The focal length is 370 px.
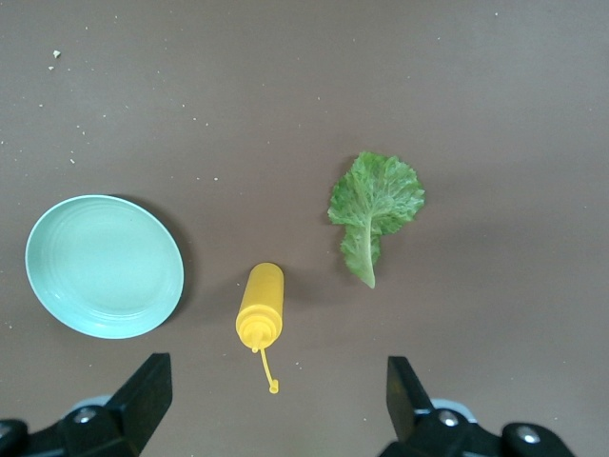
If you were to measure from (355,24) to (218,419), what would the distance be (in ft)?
1.932

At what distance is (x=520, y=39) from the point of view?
442 millimetres

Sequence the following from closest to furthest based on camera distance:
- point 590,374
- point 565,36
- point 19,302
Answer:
point 565,36 → point 19,302 → point 590,374

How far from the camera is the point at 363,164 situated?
0.457 metres

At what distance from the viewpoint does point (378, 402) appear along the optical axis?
1.885 ft

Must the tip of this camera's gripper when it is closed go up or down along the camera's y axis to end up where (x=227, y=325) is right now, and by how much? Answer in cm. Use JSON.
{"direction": "down", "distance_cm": 7.6}

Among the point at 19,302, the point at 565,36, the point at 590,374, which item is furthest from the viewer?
the point at 590,374

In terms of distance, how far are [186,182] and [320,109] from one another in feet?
0.630

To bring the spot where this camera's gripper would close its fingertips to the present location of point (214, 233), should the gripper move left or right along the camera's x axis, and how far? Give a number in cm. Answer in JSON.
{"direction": "left", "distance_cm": 11.2}

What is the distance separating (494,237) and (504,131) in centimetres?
14.2

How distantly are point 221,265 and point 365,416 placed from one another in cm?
33.5

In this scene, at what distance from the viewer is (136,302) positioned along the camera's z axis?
0.506 meters

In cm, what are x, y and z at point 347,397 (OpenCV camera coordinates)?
(6.3, 26.0, 57.0)

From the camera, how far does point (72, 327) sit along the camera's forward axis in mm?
518

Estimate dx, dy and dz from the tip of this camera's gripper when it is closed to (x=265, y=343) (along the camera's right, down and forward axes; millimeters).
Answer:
(-30, 52, 199)

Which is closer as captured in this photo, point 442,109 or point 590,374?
point 442,109

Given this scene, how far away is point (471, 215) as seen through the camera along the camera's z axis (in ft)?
1.636

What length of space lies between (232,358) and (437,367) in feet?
1.020

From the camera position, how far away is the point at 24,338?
0.519m

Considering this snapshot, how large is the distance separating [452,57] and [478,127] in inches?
3.61

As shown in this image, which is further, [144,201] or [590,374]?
[590,374]

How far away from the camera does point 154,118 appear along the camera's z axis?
44.8cm

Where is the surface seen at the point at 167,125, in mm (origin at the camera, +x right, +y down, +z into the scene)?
(-171, -129, 450)

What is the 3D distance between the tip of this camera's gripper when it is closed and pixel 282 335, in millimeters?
384

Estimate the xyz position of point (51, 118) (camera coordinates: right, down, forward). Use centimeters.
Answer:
(-31.0, -13.6, 44.2)

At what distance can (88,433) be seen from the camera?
0.321 feet

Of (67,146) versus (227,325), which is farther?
(227,325)
